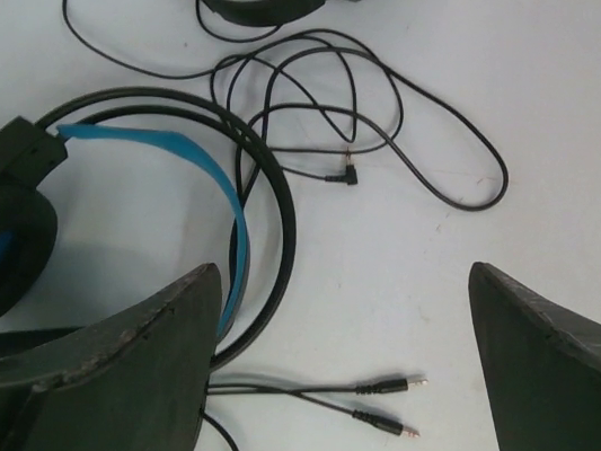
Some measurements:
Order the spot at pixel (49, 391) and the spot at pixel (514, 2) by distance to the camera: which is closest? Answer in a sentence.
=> The nearer to the camera, of the spot at pixel (49, 391) and the spot at pixel (514, 2), is the spot at pixel (49, 391).
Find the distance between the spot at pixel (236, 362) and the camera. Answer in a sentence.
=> From the lens, the spot at pixel (236, 362) is about 0.322 meters away.
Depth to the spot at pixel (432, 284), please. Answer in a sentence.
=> The camera sees the spot at pixel (432, 284) at a depth of 0.326 meters.
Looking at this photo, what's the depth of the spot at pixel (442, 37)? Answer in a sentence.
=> Relative to the camera, the spot at pixel (442, 37) sits at a depth of 0.346 meters.
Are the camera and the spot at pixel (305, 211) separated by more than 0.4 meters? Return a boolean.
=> False
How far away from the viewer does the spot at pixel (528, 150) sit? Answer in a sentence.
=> The camera sees the spot at pixel (528, 150) at a depth of 0.336 meters.
